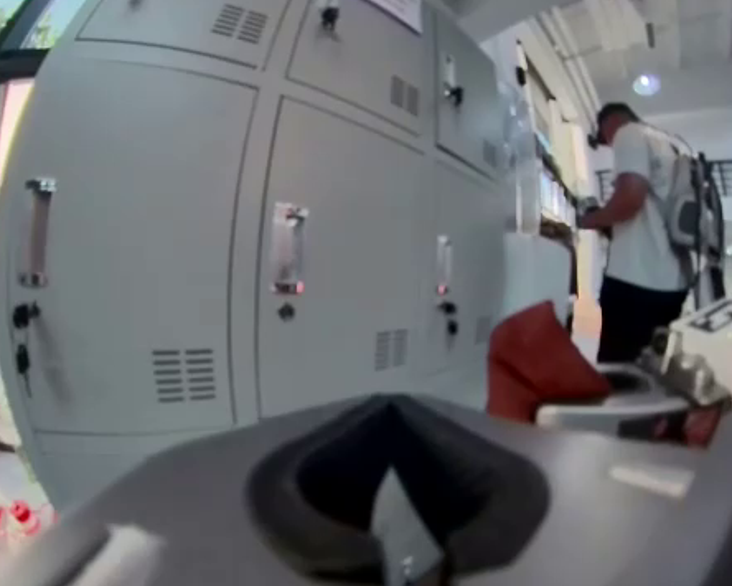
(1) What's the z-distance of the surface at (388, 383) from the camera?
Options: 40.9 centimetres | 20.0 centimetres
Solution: 40.9 centimetres
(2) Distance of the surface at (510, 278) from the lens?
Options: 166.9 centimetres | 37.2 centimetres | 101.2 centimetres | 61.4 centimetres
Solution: 61.4 centimetres
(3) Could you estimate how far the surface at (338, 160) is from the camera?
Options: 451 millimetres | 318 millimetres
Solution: 318 millimetres
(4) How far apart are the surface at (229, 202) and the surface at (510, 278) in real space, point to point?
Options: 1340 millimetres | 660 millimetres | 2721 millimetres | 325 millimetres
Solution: 660 millimetres
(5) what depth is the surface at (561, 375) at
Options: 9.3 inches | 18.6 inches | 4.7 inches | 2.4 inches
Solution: 4.7 inches
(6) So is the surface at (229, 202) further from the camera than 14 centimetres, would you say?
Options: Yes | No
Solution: Yes
